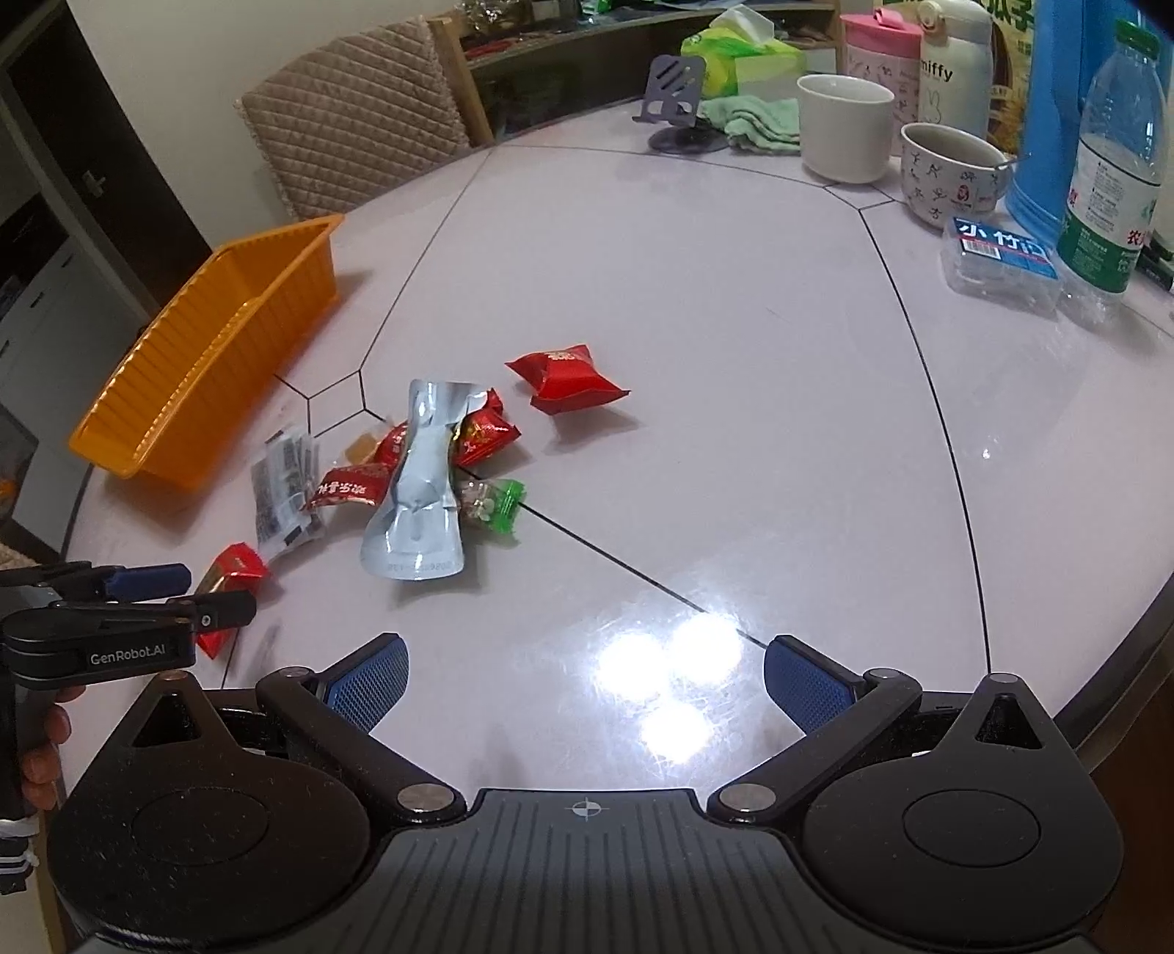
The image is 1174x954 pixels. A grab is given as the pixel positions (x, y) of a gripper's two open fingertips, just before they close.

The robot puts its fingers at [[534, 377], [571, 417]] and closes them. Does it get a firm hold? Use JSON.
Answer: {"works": false, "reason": "too_narrow"}

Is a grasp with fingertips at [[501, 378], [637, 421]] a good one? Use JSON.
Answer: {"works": true}

